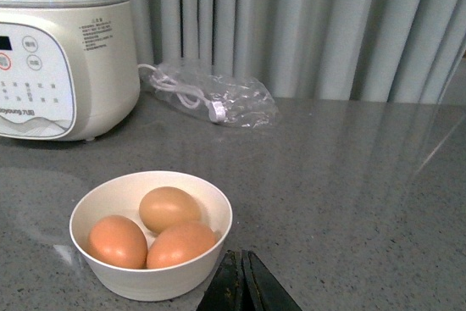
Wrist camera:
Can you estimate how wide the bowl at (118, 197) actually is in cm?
11.6

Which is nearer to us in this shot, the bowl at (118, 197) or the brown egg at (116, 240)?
brown egg

